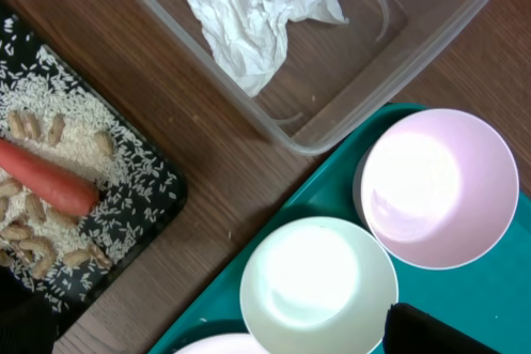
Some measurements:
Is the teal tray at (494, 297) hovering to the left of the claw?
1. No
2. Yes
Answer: 1. No
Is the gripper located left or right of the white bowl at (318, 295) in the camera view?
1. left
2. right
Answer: 1. left
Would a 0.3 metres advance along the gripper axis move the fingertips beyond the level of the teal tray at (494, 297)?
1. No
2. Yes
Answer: 2. Yes
